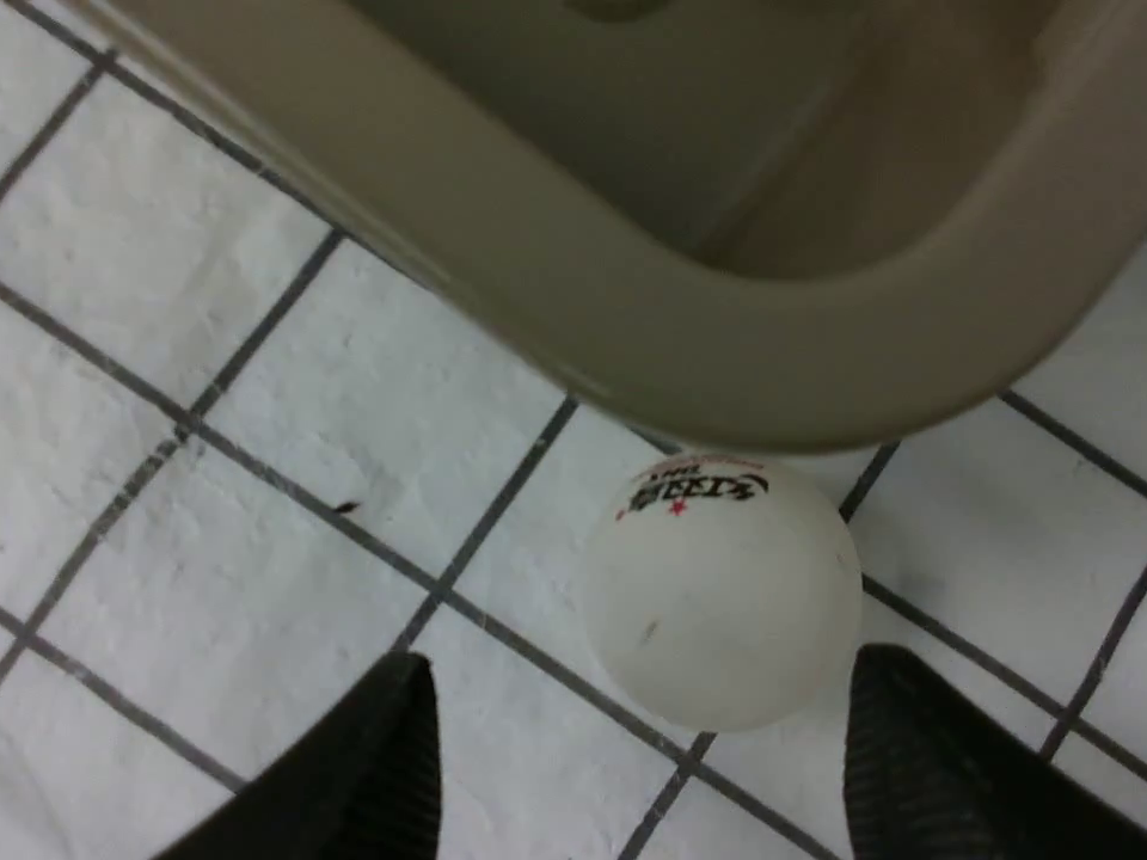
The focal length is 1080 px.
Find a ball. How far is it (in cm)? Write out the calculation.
Position in the image: (722, 571)
Opposite edges: (577, 592), (860, 592)
Span in pixels = 860 - 577 = 283 px
Physical span ≈ 3.9 cm
Distance from the camera = focal length * physical span / span in pixels = 1080 * 3.9 / 283 = 14.9 cm
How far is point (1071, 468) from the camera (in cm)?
18.3
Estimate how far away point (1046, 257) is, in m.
0.092
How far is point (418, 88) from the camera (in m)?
0.092
